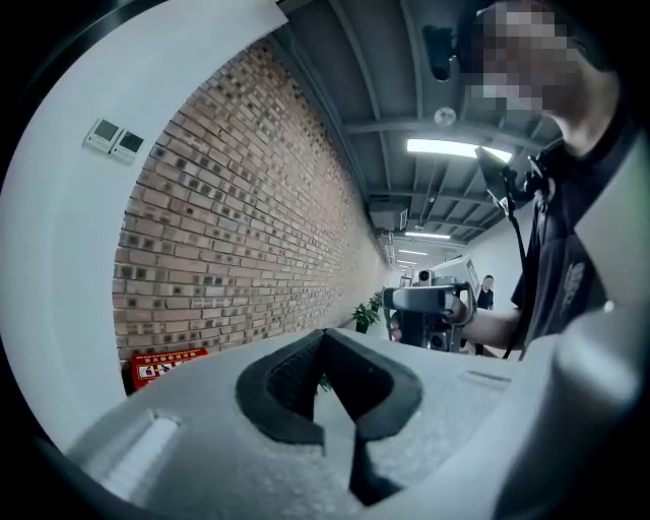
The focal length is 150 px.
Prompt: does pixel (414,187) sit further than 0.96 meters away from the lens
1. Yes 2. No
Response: 1

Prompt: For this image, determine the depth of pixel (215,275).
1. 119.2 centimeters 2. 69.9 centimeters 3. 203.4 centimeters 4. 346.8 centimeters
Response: 2

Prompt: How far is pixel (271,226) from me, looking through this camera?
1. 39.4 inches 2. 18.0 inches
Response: 1

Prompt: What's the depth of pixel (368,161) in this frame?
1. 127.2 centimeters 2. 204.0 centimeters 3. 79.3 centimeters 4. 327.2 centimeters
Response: 2

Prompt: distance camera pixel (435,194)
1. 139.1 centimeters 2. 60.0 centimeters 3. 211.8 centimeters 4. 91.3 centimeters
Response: 3

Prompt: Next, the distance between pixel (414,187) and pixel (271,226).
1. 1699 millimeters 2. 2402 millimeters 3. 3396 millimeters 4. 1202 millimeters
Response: 2

